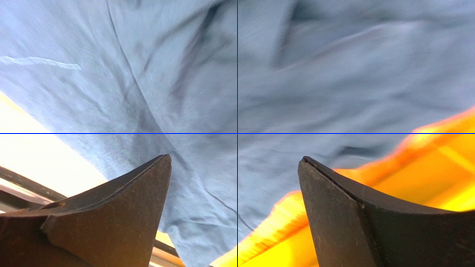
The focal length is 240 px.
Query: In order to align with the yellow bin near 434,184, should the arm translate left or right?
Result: Pretty sure it's right.
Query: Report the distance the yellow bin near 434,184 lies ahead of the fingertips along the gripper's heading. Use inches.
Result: 0.4 in more.
